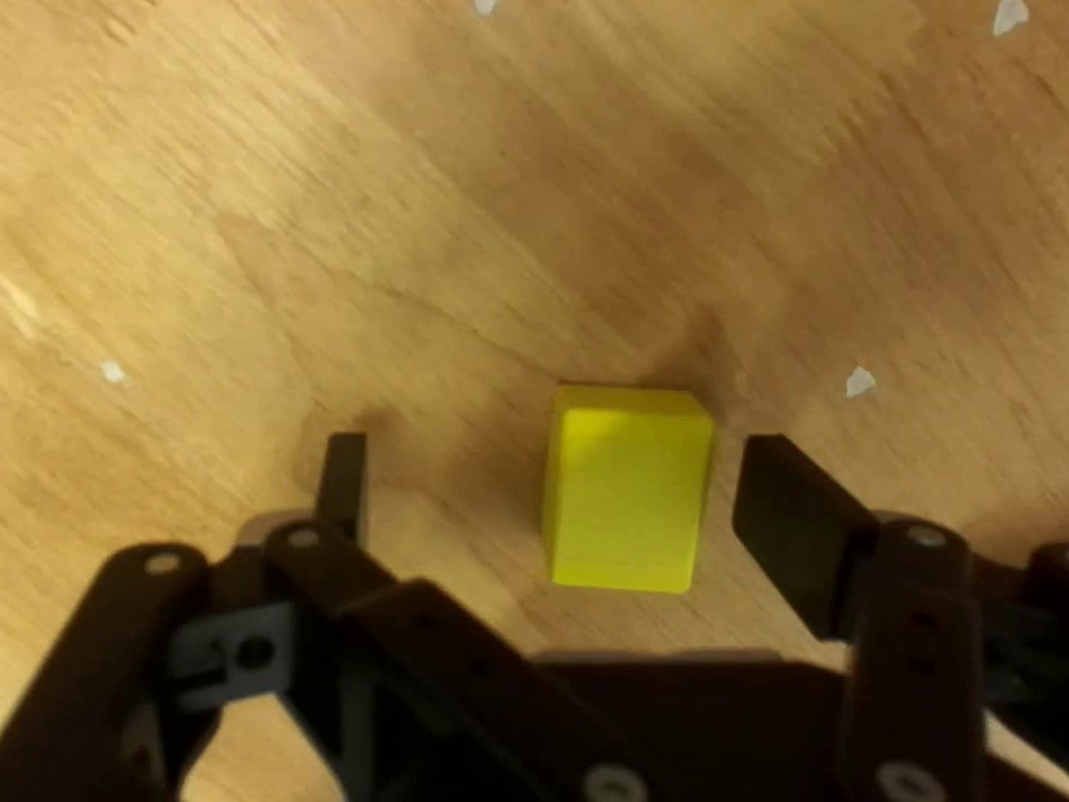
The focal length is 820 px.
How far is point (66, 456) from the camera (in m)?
0.19
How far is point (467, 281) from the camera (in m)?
0.17
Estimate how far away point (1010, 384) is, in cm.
16.7
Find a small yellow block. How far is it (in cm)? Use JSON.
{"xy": [629, 491], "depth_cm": 16.0}
